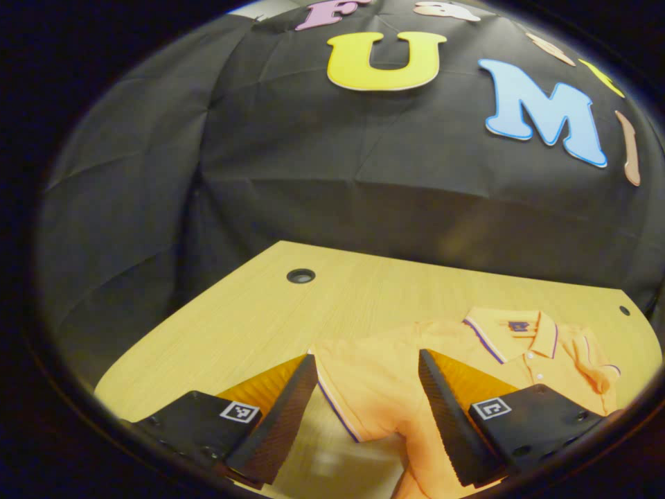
[request] How far from the wooden table @ [235, 326] is the orange polo shirt @ [477, 350]?
[reply] 356 mm.
[request] I'd like to know which is nearer the camera: the orange polo shirt @ [477, 350] or the spot at pixel [458, 369].
[reply] The spot at pixel [458, 369].
[request] Is the distance from the camera to the wooden table @ [235, 326] smaller than the distance from the camera to the spot at pixel [536, 231]? Reply YES or NO.
[reply] YES.
[request] What is the depth value of the striped collar @ [512, 326]?
[reply] 248 mm.
[request] Give me the range from the camera to the spot at pixel [502, 361].
[reply] 194 mm.
[request] which one closer to camera, the spot at pixel [431, 181] or the spot at pixel [356, 393]?
[reply] The spot at pixel [356, 393].
[request] Would you say the spot at pixel [235, 172] or the spot at pixel [528, 290] is farther from the camera?
[reply] The spot at pixel [235, 172].
